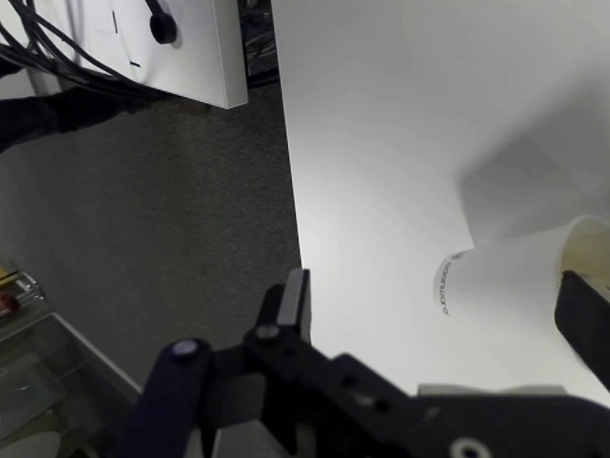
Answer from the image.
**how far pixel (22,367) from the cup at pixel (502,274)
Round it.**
Approx. 3.5 m.

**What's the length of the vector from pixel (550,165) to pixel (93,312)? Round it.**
Approx. 3.2 m.

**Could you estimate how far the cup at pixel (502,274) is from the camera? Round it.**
Approx. 0.2 m.

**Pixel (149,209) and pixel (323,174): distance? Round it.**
Approx. 1.8 m.

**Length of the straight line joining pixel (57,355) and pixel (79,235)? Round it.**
Approx. 1.1 m.

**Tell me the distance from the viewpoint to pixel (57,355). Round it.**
Approx. 3.3 m.

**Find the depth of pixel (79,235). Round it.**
Approx. 2.6 m.

